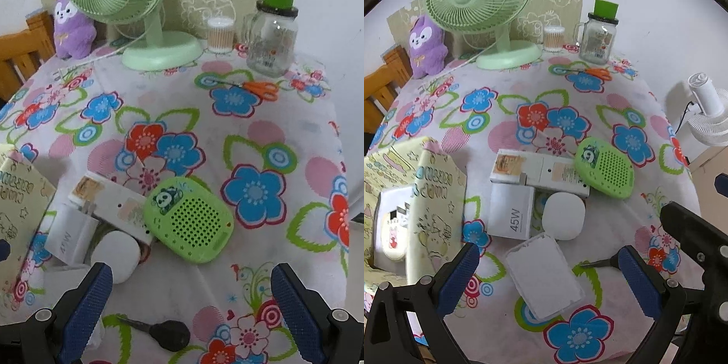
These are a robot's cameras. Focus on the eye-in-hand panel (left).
<question>Estimate the real-world distance between the speaker seen at (x=189, y=219) and the black-handled key seen at (x=162, y=333). In millimeters, please. Number only.</question>
<answer>118</answer>
<question>What's the depth to the purple plush seen at (x=71, y=25) in millimeters? Number only.</question>
<answer>395</answer>
<question>Would you mind estimating how wide the speaker seen at (x=189, y=219) is in millimeters? Number only.</question>
<answer>93</answer>
<question>How much distance separates the camera from the black-handled key seen at (x=162, y=333) in millimeters? Number only.</question>
<answer>203</answer>
<question>Estimate how far from the lens the speaker seen at (x=189, y=219) is. In millimeters, please. Number only.</question>
<answer>242</answer>
